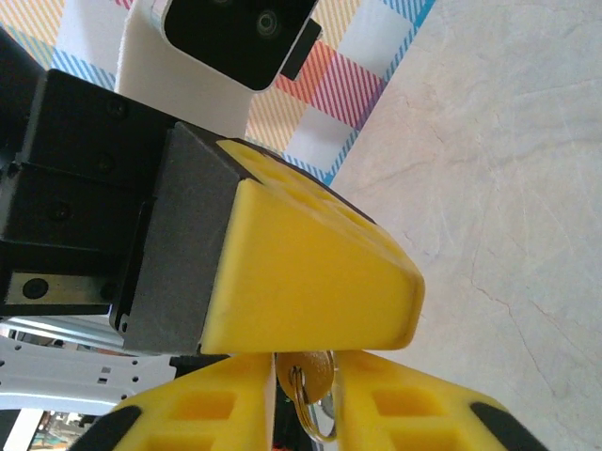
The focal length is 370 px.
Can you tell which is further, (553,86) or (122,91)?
(553,86)

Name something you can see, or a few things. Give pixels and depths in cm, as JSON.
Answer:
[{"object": "small brass key", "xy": [317, 376], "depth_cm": 8.9}]

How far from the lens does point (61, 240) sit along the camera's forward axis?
9.6cm

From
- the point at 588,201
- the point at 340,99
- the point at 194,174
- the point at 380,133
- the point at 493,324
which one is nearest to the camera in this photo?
the point at 194,174

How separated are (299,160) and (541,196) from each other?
0.416 m

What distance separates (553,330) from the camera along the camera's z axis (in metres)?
0.214

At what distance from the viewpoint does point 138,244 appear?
0.351ft

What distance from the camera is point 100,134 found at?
0.095 m

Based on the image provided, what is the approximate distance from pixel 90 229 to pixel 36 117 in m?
0.030

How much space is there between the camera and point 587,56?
0.841 ft

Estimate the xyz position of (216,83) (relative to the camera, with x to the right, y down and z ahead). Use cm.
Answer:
(-2.7, -4.8, 12.3)

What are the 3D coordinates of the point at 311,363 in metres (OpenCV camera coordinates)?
(0.004, 0.033, 0.089)

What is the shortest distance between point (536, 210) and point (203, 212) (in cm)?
25.2

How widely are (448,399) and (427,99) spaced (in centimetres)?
41.6

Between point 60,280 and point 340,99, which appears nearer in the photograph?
point 60,280

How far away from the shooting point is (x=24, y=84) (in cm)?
13.9

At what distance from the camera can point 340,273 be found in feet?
0.225

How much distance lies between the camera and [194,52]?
110mm
